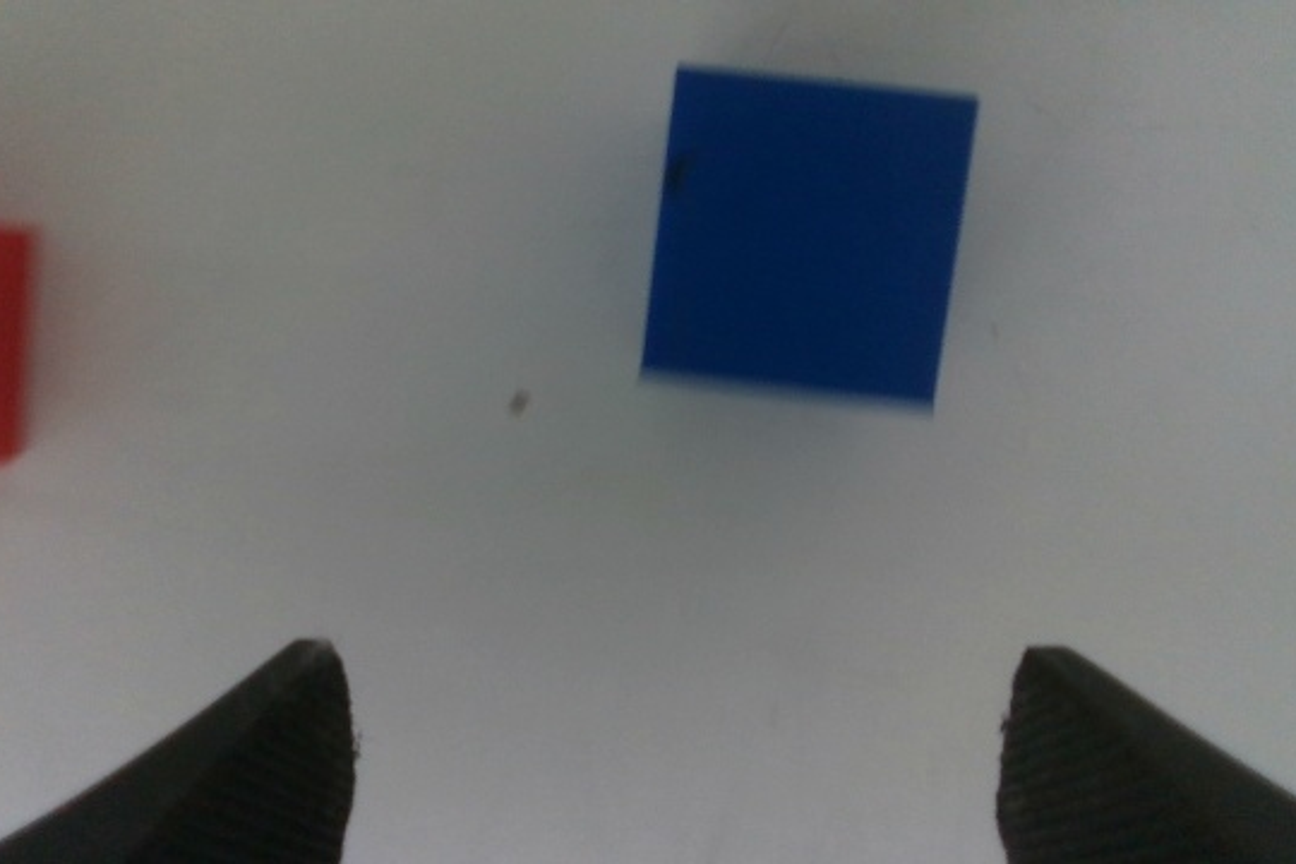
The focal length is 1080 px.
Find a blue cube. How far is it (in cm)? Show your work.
Pixel: (814, 178)
Edge pixels: (661, 218), (956, 251)
Apparent size = sqrt((956 - 661)^2 + (251 - 218)^2) = 297 px
True size ≈ 4.7 cm
Depth = focal length * true size / apparent size = 1080 * 4.7 / 297 = 17.1 cm
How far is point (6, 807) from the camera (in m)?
0.26
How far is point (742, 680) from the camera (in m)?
0.24
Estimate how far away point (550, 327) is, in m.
0.23
